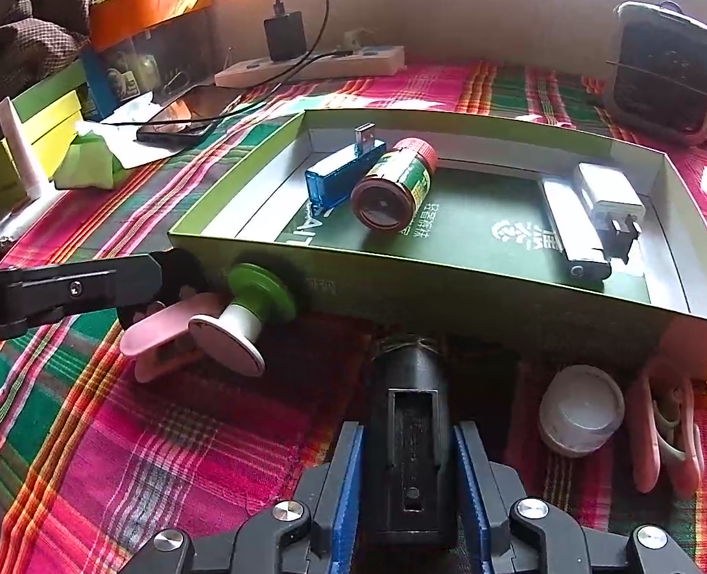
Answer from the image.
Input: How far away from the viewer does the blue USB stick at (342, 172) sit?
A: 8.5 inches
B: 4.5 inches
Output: A
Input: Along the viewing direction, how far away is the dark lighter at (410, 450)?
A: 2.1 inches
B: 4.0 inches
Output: B
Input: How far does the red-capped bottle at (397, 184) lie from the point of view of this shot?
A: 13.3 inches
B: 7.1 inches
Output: B
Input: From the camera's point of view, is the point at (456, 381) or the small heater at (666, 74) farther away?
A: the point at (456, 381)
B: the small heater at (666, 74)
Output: B
